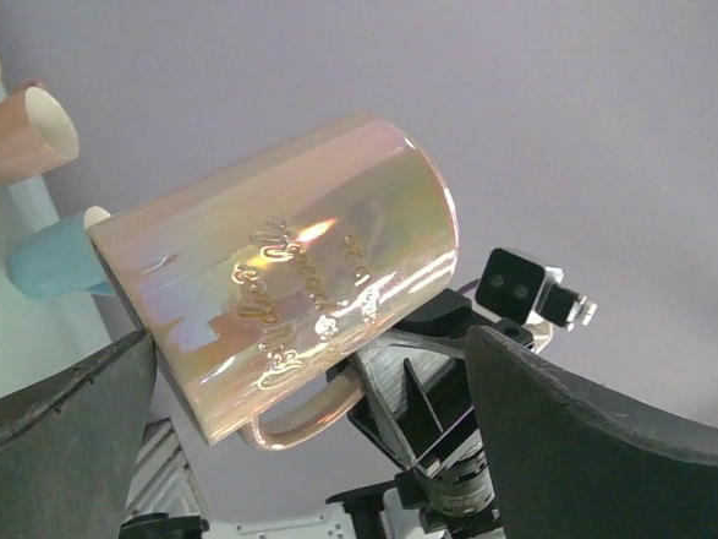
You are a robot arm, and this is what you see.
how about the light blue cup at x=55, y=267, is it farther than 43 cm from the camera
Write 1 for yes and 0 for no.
1
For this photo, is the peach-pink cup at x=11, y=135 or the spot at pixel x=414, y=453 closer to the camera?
the spot at pixel x=414, y=453
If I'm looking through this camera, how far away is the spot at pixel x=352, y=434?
75.1 cm
